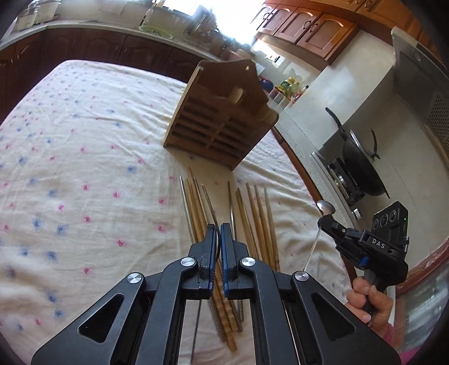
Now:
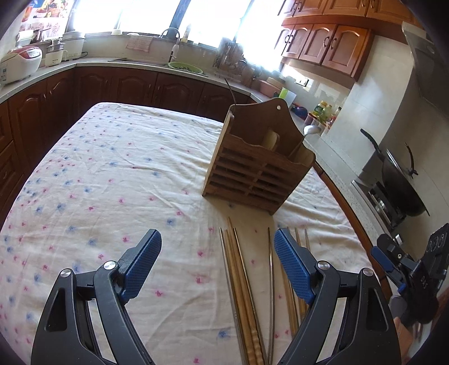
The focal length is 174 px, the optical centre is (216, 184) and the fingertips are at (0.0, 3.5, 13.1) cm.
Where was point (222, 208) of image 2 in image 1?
[183, 159]
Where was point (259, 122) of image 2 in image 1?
[227, 79]
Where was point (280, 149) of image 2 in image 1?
[244, 105]
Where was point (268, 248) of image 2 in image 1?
[228, 201]
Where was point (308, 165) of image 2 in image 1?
[270, 123]
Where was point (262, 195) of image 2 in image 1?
[223, 149]
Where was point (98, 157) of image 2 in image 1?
[62, 109]
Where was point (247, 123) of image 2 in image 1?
[214, 78]
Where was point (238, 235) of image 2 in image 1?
[198, 185]
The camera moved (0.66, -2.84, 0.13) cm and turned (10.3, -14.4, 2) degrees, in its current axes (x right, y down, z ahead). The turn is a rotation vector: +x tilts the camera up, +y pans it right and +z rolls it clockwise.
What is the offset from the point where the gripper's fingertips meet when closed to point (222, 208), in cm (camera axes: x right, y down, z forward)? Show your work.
Match in image 1: (183, 159)
Lens distortion: small
Corrected for the turn = (183, 159) rotated by (-10.3, 14.4, -2) degrees = (227, 191)
Parallax in y = 191 - 208 = -17 px
Pixels from centre = 191 - 184 = 7 px
Depth = (focal length * move down - pixels from centre * move ahead) / parallax = (174 * (-2.84) - 7 * 0.13) / (-17) = (-494.16 - 0.91) / (-17) = -495.07 / (-17) = 29.1 cm
Right of the camera = (x - centre x) * depth / focal length = (222 - 216) * 29.1 / 174 = 1.0 cm
Down from the camera = (y - centre y) * depth / focal length = (208 - 184) * 29.1 / 174 = 4.0 cm
From the fingertips = (right, down, depth) - fingertips = (1.0, 4.0, 29.1) - (0.0, 3.5, 13.1) = (1.0, 0.5, 16.0) cm
Between the fingers? no
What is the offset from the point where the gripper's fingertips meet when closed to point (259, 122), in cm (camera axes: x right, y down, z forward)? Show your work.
Match in image 1: (227, 79)
Lens distortion: too large to triangulate
Depth by eye: about 26.5 cm
Right of the camera: about 7.2 cm
Down from the camera: about -10.1 cm
From the fingertips = (right, down, depth) - fingertips = (7.2, -10.1, 26.5) - (0.0, 3.5, 13.1) = (7.2, -13.6, 13.4) cm
Between the fingers? no
